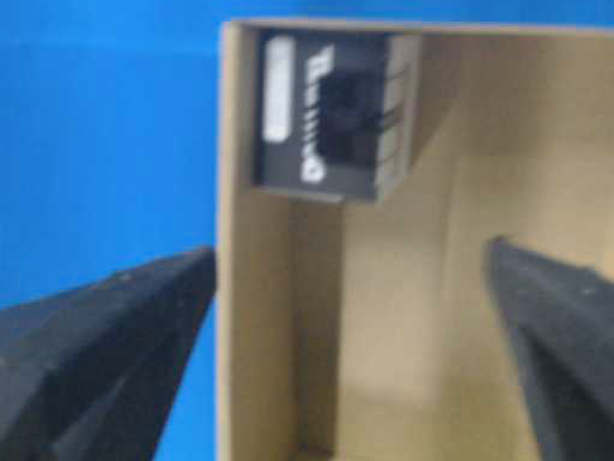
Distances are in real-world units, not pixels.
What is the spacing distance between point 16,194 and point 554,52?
0.859 feet

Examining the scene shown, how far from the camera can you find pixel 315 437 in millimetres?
369

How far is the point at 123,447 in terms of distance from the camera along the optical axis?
0.13 metres

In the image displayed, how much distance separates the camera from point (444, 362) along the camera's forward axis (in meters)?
0.34

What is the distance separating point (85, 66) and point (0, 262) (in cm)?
11.7

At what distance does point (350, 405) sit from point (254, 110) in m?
0.15

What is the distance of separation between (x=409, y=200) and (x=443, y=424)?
0.339 ft

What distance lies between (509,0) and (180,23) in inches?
5.47

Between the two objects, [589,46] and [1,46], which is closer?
[589,46]

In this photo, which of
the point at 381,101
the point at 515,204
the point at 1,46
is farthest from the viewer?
the point at 1,46

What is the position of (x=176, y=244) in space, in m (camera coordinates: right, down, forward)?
(-0.062, 0.007, 0.369)

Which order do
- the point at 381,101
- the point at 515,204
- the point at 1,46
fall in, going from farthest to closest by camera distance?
the point at 1,46
the point at 515,204
the point at 381,101

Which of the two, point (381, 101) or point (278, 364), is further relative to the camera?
point (278, 364)

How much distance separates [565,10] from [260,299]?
0.532 ft

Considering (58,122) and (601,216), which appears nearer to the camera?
(601,216)

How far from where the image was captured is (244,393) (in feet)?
1.02

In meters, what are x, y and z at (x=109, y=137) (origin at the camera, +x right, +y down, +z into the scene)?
(-0.092, -0.043, 0.365)

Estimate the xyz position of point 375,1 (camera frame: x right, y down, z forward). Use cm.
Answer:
(2.7, -9.1, 31.1)

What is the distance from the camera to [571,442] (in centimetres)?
12.4

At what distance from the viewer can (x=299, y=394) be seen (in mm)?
367

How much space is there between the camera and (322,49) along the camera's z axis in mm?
267

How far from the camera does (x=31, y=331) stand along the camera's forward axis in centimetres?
9.9

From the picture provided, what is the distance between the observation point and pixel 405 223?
1.078ft
